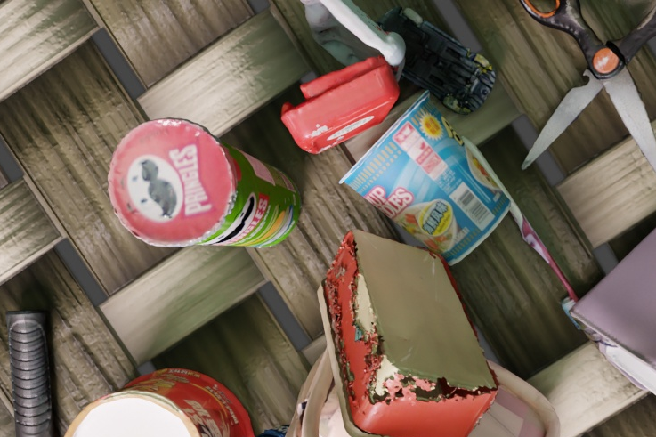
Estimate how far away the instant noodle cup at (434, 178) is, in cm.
63.4
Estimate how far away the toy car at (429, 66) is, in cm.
65.2
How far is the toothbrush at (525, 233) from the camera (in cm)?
67.0
